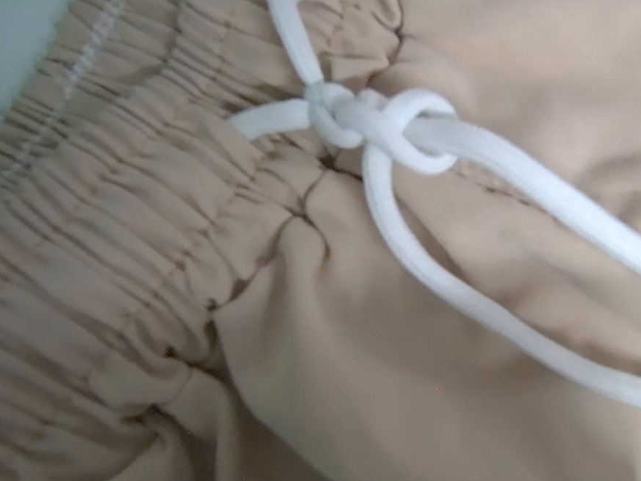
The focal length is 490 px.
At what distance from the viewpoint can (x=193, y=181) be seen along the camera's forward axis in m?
0.105

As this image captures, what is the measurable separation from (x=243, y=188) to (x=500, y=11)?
0.222ft

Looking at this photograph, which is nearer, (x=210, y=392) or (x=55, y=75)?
(x=210, y=392)

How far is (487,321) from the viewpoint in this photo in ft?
0.319

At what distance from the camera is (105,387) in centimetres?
9.4

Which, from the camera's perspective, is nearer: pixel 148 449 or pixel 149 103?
pixel 148 449

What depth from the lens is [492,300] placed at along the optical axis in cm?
10.2

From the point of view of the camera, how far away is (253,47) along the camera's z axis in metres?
0.114

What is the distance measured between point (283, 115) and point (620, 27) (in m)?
0.079

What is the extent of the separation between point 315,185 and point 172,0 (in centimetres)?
5.0

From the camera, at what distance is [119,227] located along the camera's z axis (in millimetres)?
101

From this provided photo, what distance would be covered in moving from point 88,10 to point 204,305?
0.069 m

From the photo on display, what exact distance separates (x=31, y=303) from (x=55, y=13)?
0.065 metres

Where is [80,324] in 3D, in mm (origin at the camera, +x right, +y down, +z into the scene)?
(-39, 14, 97)

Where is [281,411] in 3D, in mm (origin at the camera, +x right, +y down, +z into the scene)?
(-6, 30, 95)

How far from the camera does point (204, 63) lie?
0.117m

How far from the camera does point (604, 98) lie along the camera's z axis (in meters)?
0.104

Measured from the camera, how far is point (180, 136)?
0.361 ft

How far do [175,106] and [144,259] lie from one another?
3.3cm

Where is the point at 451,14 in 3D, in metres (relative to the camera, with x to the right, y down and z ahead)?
(0.030, -0.048, 0.111)
